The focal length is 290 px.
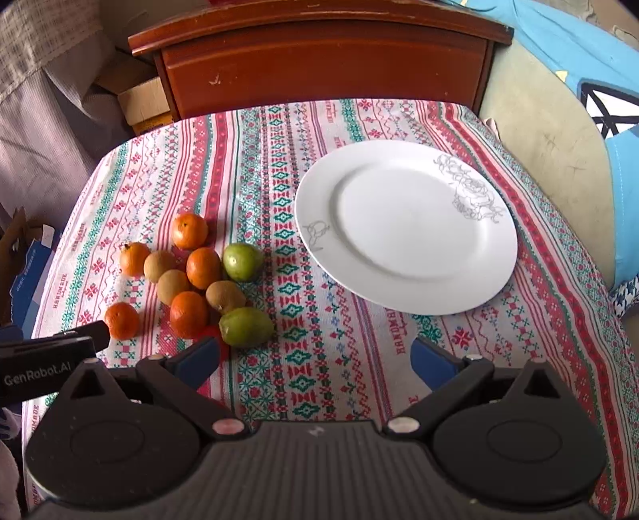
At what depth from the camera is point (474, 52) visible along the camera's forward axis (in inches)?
11.15

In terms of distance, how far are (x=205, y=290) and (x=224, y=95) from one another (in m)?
0.267

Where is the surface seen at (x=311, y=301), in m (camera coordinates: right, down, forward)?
(-0.003, 0.023, 0.214)

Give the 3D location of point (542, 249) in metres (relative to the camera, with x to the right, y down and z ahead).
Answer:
(0.225, -0.020, 0.231)

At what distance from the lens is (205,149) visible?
32.7 centimetres

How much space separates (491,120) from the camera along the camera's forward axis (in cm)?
34.8

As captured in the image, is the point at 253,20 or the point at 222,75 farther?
the point at 222,75

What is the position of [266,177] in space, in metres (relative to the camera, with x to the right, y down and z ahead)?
(-0.050, -0.093, 0.289)

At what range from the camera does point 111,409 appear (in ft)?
0.173

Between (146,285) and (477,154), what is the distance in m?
0.391

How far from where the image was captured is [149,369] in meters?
0.076

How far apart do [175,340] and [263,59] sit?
0.324 metres

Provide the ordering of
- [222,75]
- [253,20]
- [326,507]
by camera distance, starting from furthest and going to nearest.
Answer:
[222,75]
[253,20]
[326,507]

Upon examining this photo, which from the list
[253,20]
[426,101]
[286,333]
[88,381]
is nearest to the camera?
[88,381]

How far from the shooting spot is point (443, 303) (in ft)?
0.647

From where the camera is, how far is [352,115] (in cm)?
35.0

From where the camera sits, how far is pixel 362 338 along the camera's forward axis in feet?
0.646

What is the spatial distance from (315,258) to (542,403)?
0.180m

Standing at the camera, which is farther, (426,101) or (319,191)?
(426,101)

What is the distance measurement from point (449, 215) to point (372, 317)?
129mm

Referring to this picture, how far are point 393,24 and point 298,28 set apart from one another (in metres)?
0.116

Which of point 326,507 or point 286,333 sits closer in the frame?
point 326,507

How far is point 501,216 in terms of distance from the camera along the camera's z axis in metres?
0.242
